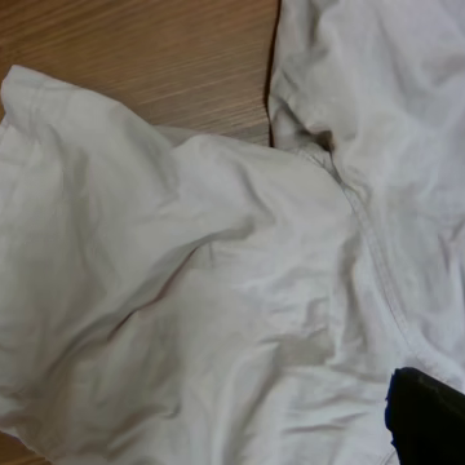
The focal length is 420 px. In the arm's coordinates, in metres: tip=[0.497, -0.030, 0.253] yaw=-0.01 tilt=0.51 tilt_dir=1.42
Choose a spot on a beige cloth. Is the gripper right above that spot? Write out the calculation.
Beige cloth: pixel (191, 283)
Going straight down, the gripper lands at: (165, 290)
Offset right in the image ≈ 0.022 m
Offset up in the image ≈ 0.006 m
Image right, in the arm's axes = (cos(yaw), sin(yaw)) = (cos(-0.01), sin(-0.01)) = (1.000, -0.010)
Image up, in the arm's axes = (-sin(yaw), cos(yaw)) = (0.010, 1.000)
Move = offset right * image right + offset up * image up = 0.022 * (1.000, -0.010) + 0.006 * (0.010, 1.000) = (0.022, 0.006) m
Target = tip + move = (0.497, -0.030) + (0.022, 0.006) = (0.519, -0.024) m
Distance to move = sqrt(0.022^2 + 0.006^2) = 0.023 m
Lined up (within 0.02 m)? 0.023 >= 0.02, so no
